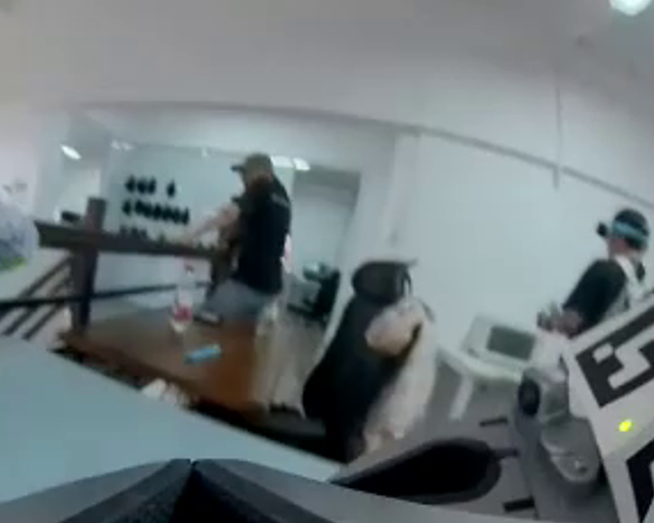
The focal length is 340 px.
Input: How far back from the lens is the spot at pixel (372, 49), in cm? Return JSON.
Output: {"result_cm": 255.1}
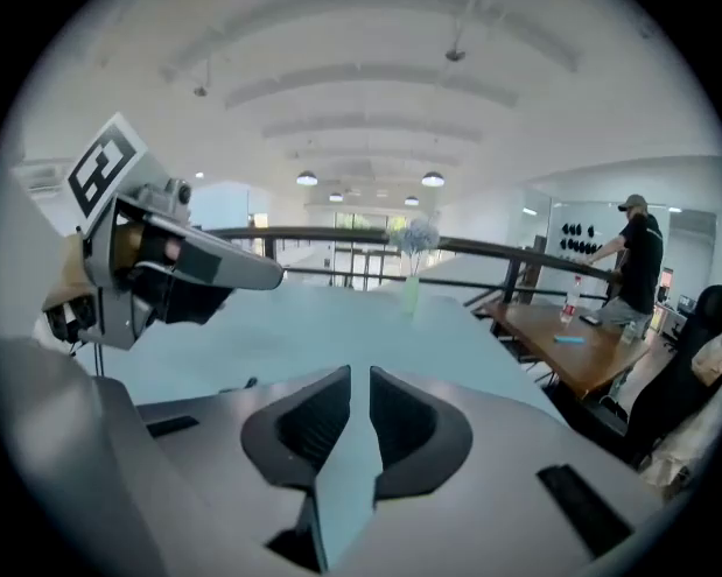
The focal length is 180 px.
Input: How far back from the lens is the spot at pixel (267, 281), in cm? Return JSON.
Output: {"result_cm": 12.7}
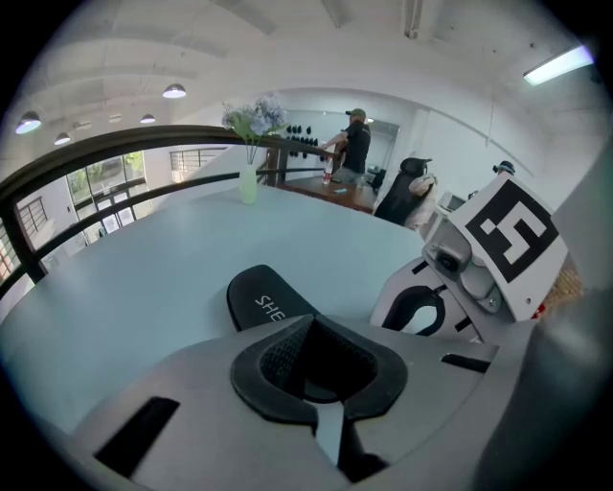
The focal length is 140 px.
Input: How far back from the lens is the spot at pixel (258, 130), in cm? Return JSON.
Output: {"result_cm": 28.2}
